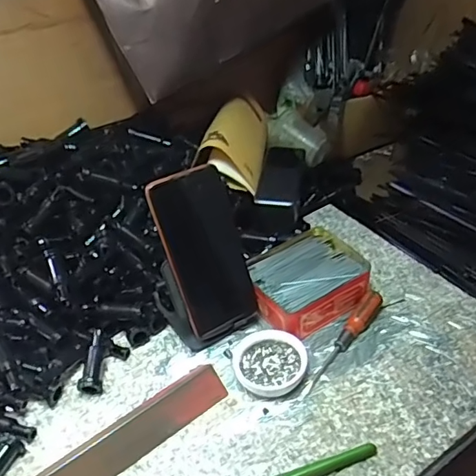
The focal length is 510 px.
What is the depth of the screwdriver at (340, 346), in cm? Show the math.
Edge pixels: (382, 301), (308, 387)
Physical span across the view ~ 12.0 cm
Apparent span = sqrt((382 - 308)**2 + (387 - 301)**2) = 113 px
Depth = focal length * physical span / apparent span = 510 * 12.0 / 113 = 54.2 cm
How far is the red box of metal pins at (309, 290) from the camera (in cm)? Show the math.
Edge pixels: (261, 317), (366, 260)
Physical span across the view ~ 13.6 cm
Apparent span = sqrt((366 - 261)**2 + (317 - 260)**2) = 119 px
Depth = focal length * physical span / apparent span = 510 * 13.6 / 119 = 58.3 cm
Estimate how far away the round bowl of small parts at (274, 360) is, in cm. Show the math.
Edge pixels: (231, 364), (308, 364)
Physical span across the view ~ 7.8 cm
Apparent span = 308 - 231 = 77 px
Depth = focal length * physical span / apparent span = 510 * 7.8 / 77 = 51.7 cm
